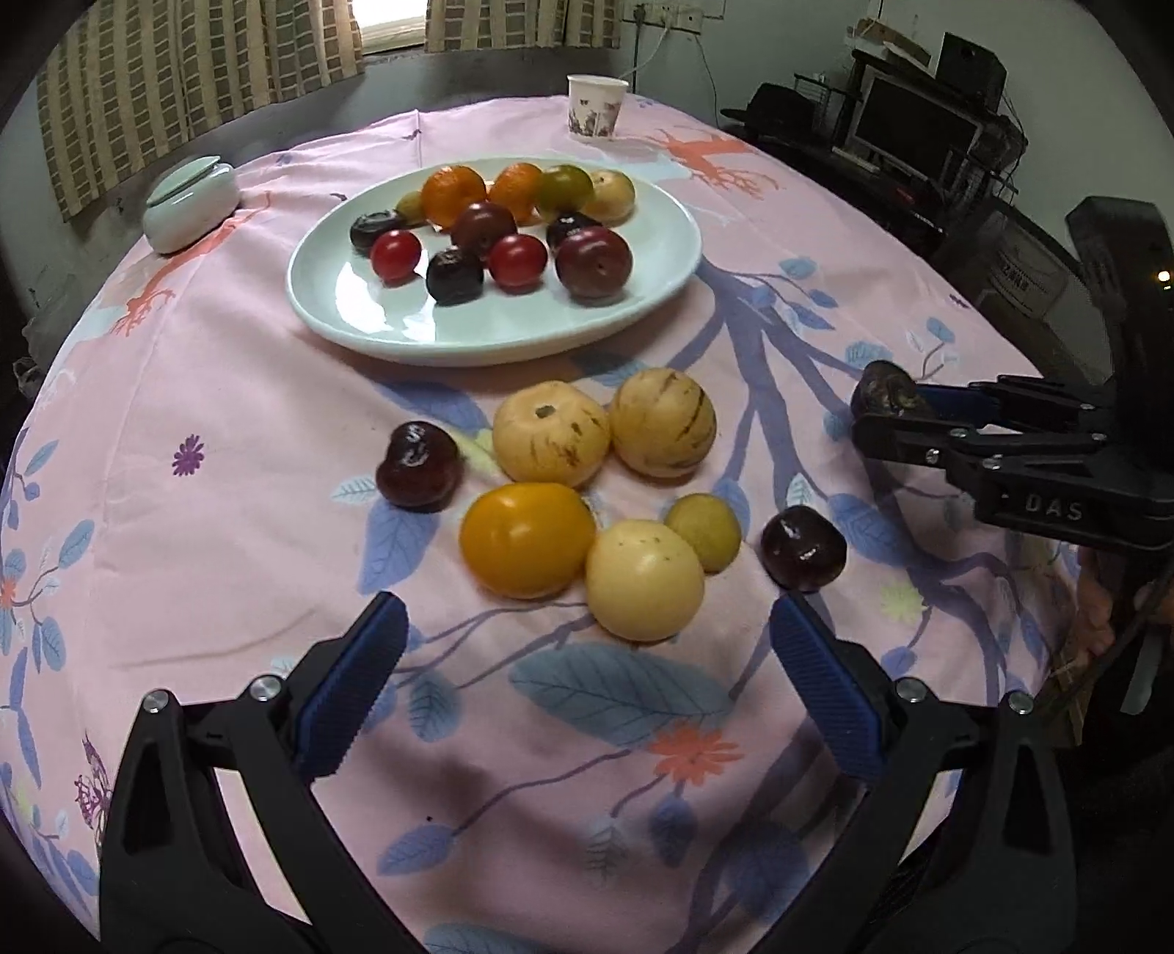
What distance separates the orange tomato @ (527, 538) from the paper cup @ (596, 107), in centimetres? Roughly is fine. Roughly 51 cm.
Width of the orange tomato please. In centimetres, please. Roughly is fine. Roughly 4 cm.
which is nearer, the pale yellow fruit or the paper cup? The pale yellow fruit.
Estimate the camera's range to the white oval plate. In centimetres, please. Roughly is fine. Roughly 22 cm.
